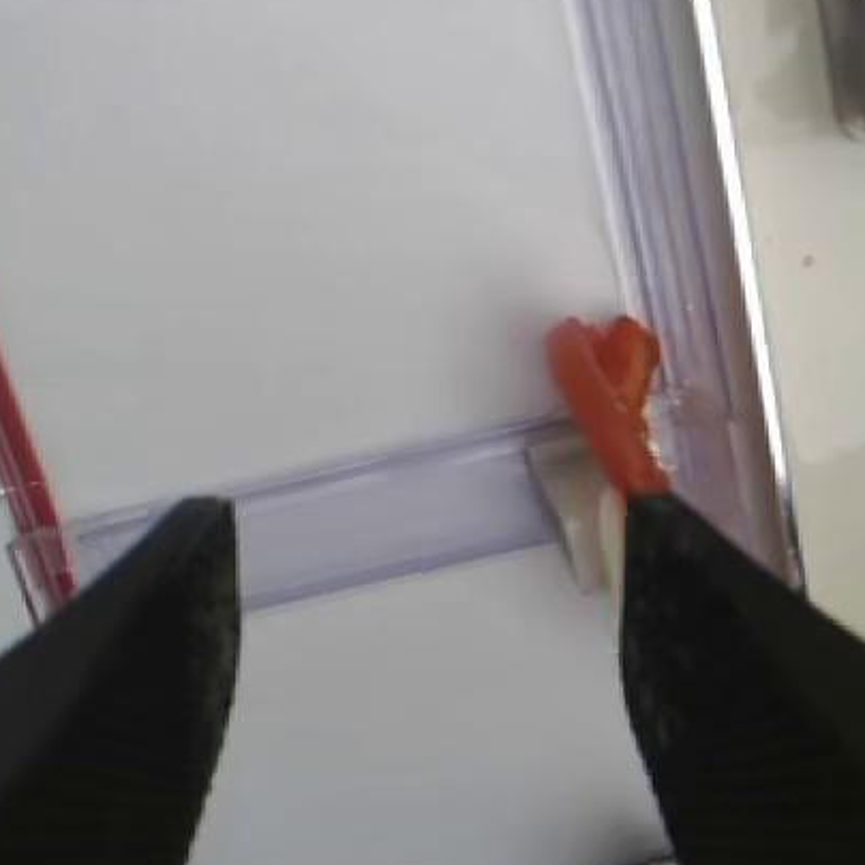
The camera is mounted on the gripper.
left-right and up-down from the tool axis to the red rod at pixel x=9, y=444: Left: 0.104 meters, down: 0.053 meters.
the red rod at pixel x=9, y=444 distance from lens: 0.264 meters.
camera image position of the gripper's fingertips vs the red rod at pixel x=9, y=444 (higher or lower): Lower.
